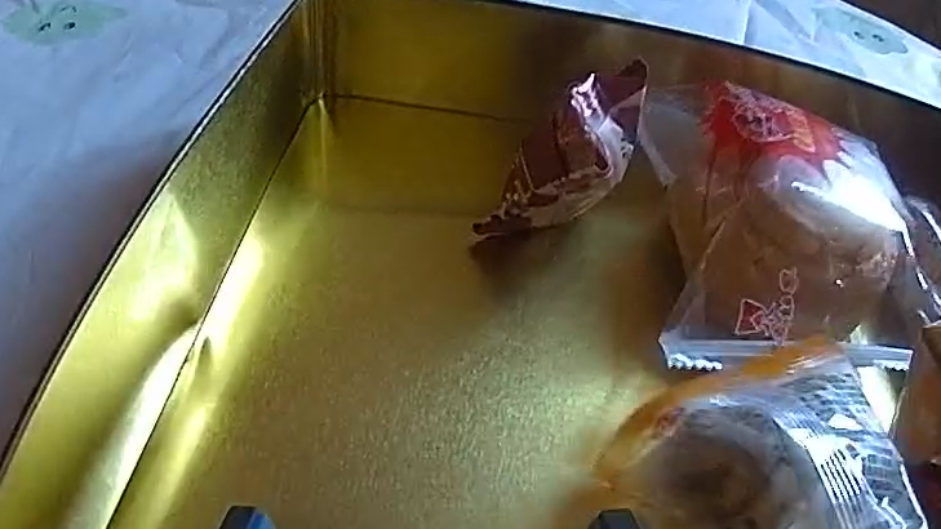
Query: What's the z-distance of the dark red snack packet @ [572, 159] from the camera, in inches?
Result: 9.0
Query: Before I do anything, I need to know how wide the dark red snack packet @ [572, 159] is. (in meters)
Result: 0.029
